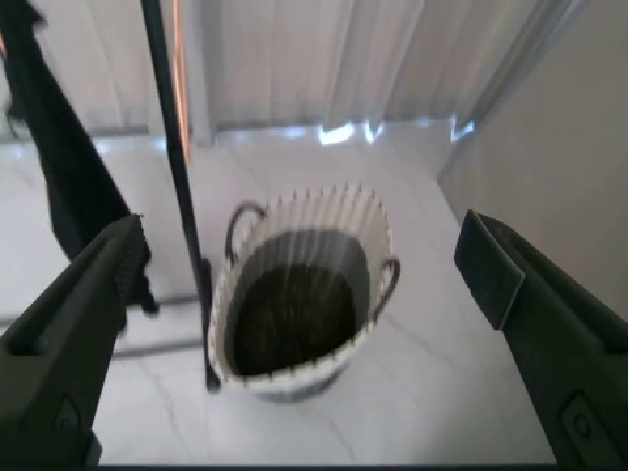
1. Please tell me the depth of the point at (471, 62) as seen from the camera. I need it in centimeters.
The point at (471, 62) sits about 159.2 cm away.
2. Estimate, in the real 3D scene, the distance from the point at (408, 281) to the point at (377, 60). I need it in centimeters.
About 74.3 cm, straight-line.
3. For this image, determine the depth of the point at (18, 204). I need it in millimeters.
Approximately 1304 mm.
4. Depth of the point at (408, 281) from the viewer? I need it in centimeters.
Estimated at 139.0 cm.
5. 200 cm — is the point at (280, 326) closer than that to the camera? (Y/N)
Y
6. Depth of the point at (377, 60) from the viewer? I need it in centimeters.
It's 145.4 cm away.
